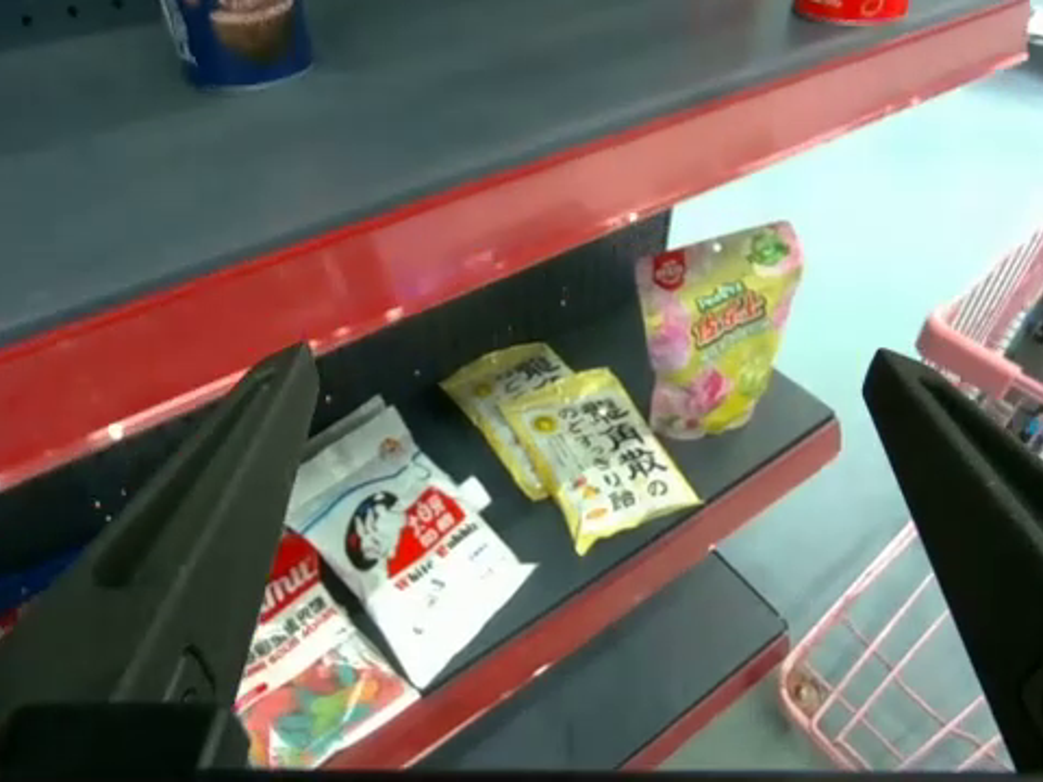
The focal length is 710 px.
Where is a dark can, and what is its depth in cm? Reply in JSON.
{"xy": [242, 40], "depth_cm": 34.1}
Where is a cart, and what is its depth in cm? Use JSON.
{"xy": [883, 702], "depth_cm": 98.4}
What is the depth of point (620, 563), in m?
0.633
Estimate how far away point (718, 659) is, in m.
0.948
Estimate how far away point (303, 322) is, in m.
0.264
